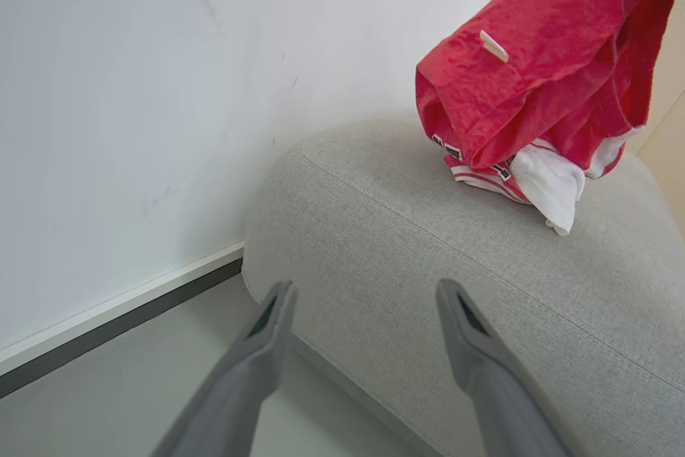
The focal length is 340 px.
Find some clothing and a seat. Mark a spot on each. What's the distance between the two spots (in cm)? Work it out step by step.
Clothing: pixel (527, 100), depth ~ 31.5 cm
Seat: pixel (541, 290), depth ~ 31.5 cm
Offset in the image plane ~ 17.7 cm
Depth offset = 31.5 - 31.5 = 0.0 cm
Total distance = sqrt(offset in the image plane**2 + depth offset**2) = sqrt(17.7**2 + 0.0**2) = 17.7 cm
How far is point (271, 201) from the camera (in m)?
0.416
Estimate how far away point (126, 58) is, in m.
0.330
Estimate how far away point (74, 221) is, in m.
0.374
